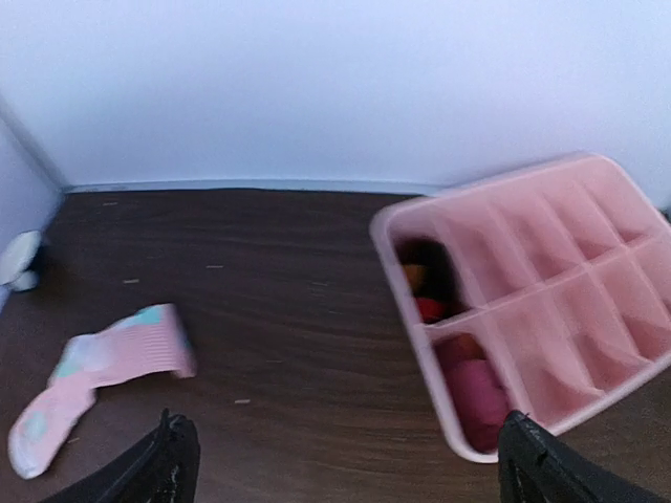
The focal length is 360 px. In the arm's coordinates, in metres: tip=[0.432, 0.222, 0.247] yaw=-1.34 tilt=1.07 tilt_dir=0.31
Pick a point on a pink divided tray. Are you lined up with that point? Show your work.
Pink divided tray: at (558, 246)
Going straight down, the gripper lands at: (387, 466)
Gap right in the image ≈ 0.201 m
Gap up in the image ≈ 0.187 m
Image right, in the arm's axes = (cos(yaw), sin(yaw)) = (cos(-1.34), sin(-1.34)) = (0.229, -0.973)
Image up, in the arm's axes = (-sin(yaw), cos(yaw)) = (0.973, 0.229)
Move = gap right × image right + gap up × image up = 0.201 × (0.229, -0.973) + 0.187 × (0.973, 0.229) = (0.228, -0.153) m
Goal = tip + move = (0.432, 0.222) + (0.228, -0.153) = (0.660, 0.069) m
Distance to move = √(0.228² + (-0.153)²) = 0.275 m
Lined up (within 0.02 m)? 0.275 ≥ 0.02, so no
